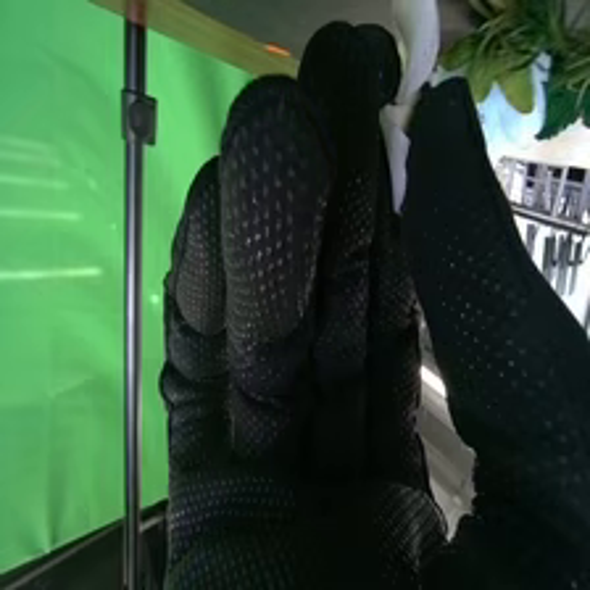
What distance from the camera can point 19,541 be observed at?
3.215 feet

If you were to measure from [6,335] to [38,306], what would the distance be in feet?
0.271

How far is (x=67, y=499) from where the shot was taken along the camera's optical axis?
105.0 cm

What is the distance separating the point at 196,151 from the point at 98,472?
777mm

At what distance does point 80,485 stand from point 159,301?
0.460m

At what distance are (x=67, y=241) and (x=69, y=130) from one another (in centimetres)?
19.0

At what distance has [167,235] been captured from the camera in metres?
1.143

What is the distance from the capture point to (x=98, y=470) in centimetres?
110.6

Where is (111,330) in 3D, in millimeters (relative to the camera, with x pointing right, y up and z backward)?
(-664, -75, -1055)

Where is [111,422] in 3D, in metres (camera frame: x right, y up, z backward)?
(-0.698, -0.274, -1.109)

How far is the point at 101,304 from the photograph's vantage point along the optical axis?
3.338 feet

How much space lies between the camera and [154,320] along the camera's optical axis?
115.2 cm

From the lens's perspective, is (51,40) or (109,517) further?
(109,517)

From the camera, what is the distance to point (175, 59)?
3.428ft

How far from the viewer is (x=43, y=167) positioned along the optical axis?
2.797 ft

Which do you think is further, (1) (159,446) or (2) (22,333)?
(1) (159,446)
